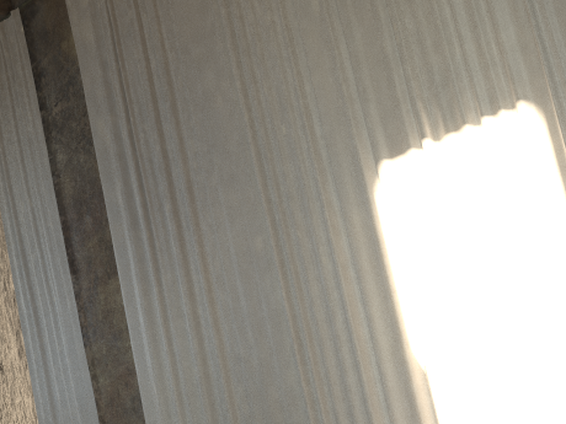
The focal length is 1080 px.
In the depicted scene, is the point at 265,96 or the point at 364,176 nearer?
the point at 364,176

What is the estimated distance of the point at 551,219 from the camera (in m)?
10.0

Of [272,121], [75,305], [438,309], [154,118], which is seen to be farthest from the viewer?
[75,305]

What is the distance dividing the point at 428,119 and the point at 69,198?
18.9 ft

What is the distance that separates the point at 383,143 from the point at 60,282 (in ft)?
17.8

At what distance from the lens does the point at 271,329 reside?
12083mm

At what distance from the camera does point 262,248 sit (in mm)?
12233

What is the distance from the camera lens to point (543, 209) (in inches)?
400

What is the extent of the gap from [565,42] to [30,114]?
7.80 meters

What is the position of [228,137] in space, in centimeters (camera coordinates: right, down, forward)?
(-64, -86, 1266)

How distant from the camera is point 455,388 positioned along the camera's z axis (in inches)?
417

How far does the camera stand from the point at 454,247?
1062cm

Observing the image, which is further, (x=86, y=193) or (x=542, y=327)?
(x=86, y=193)

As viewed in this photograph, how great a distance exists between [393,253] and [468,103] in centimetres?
167

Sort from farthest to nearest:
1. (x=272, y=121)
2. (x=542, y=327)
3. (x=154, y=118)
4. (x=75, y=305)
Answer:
1. (x=75, y=305)
2. (x=154, y=118)
3. (x=272, y=121)
4. (x=542, y=327)

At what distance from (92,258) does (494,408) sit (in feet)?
20.4

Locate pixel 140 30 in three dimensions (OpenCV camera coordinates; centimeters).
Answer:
(-178, -226, 1368)

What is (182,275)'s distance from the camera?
42.5 feet

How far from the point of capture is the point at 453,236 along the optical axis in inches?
419

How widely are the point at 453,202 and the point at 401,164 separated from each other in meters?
0.71

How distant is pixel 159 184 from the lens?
1342 centimetres

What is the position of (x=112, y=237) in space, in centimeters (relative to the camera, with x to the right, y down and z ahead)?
(-220, 33, 1385)

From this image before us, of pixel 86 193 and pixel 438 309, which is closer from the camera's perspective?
pixel 438 309
